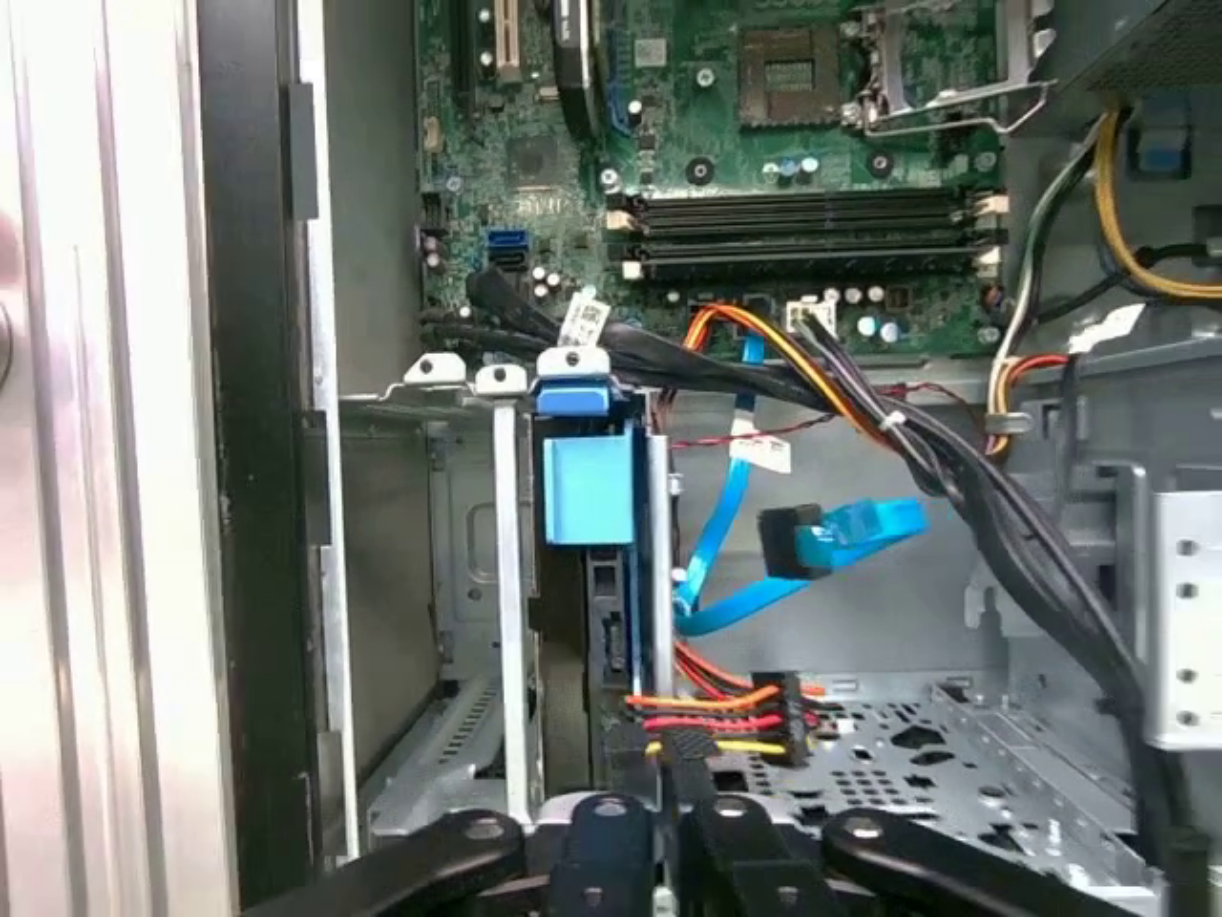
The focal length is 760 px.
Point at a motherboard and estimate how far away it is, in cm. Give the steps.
Pixel: (663, 153)
Edge pixels: (422, 179), (1003, 179)
Size in pixels = 1003 - 422 = 581 px
Physical size ≈ 24.4 cm
Distance = focal length · physical size / size in pixels = 760 · 24.4 / 581 = 31.9 cm
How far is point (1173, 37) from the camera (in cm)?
24.5
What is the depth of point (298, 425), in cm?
17.4
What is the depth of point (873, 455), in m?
0.337
